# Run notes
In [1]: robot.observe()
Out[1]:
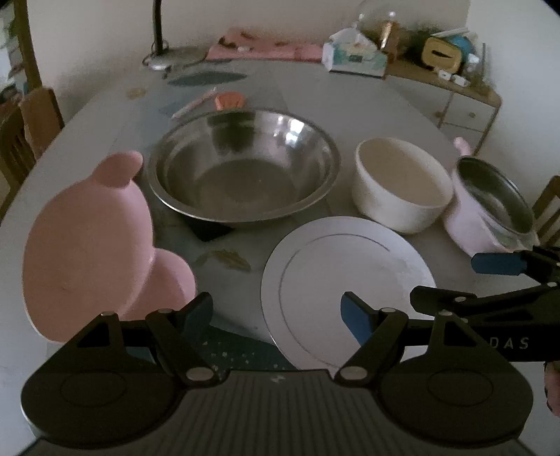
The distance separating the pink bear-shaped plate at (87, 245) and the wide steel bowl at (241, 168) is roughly 0.200 m.
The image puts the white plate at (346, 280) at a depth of 0.226 m.
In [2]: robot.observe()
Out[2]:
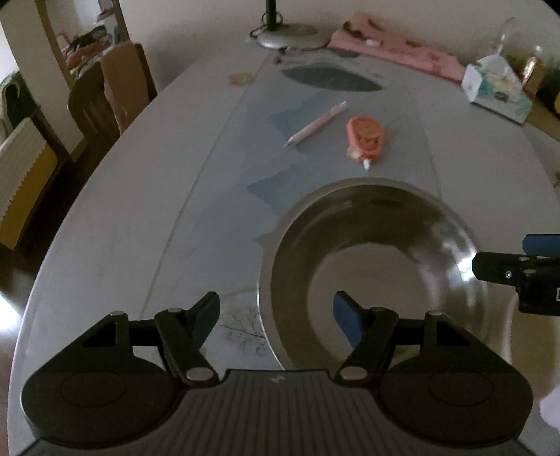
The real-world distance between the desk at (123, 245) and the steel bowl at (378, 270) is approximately 0.270 m.
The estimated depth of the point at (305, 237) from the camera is 0.214 m.
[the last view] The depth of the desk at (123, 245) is 0.259 m.
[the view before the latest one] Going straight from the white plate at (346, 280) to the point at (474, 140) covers 1.083 m.
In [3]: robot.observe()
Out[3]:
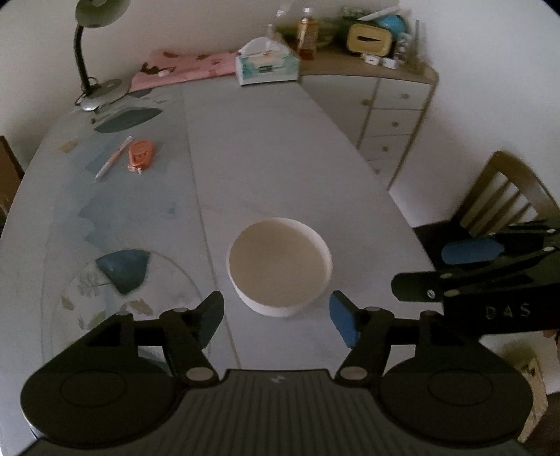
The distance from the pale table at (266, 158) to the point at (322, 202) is 0.136 m.
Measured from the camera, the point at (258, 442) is 0.038 m away.
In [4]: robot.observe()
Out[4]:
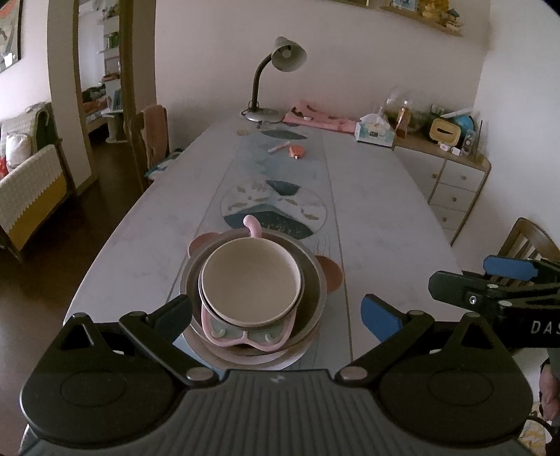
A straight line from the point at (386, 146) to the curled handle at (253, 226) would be 0.930 m long.
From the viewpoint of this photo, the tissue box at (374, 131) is 1.003 m away.
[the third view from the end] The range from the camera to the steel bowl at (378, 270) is 0.230 m.
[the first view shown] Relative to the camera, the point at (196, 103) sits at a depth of 0.417 m.
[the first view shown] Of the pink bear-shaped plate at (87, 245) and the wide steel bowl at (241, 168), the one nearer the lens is the pink bear-shaped plate.
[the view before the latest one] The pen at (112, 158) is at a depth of 0.443 m.
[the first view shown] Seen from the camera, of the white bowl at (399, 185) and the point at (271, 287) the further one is the white bowl at (399, 185).
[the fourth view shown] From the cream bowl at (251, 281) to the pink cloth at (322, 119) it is 1.172 m.
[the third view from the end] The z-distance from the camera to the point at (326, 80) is 0.415 m.
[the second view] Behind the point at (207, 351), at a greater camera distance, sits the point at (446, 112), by 0.169 m.
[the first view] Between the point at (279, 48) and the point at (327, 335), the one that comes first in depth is the point at (327, 335).
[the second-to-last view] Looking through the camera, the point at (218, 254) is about 0.349 m away.
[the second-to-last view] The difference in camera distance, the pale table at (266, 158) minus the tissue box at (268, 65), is -0.130 m.
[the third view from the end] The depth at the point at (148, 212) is 0.281 m.
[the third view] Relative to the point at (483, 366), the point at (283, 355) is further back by 0.230 m.
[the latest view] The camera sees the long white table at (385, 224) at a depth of 0.605 m.
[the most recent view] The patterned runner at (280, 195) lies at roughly 0.657 m from the camera.
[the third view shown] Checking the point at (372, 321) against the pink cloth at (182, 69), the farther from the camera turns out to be the pink cloth at (182, 69).
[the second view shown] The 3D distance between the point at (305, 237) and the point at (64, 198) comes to 1.852 m.
